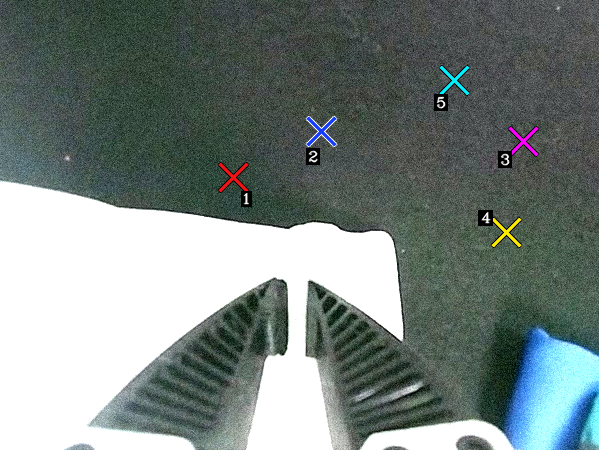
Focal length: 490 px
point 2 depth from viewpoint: 15.2 centimeters
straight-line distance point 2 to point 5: 4.9 centimeters
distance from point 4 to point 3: 3.2 centimeters
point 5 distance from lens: 16.1 centimeters
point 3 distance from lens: 16.2 centimeters
